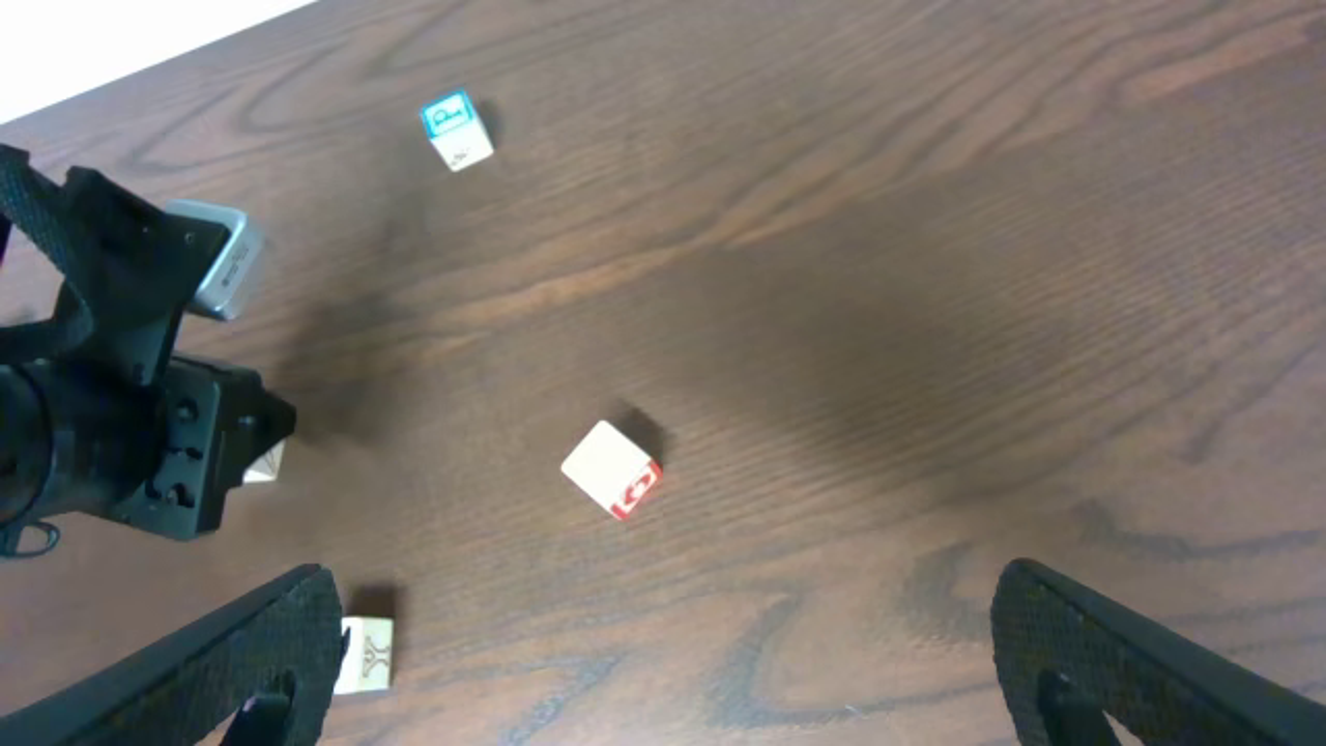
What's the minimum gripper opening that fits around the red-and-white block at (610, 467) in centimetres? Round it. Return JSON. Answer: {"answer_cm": 4}
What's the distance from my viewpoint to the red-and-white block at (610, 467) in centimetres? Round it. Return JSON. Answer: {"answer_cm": 30}
